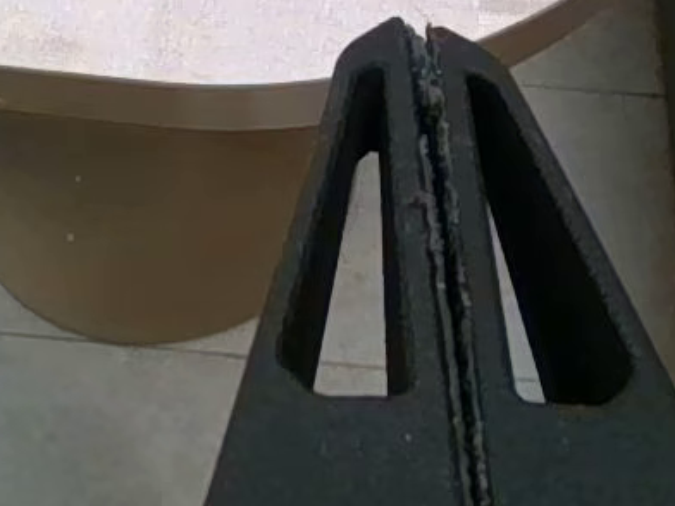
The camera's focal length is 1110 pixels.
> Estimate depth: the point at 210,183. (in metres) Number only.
1.057
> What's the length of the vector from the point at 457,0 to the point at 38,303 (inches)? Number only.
31.3
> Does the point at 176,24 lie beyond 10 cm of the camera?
yes
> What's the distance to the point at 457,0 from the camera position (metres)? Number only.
0.288
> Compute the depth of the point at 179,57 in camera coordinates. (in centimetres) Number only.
27.9
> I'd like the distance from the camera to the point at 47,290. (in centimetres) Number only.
101.9
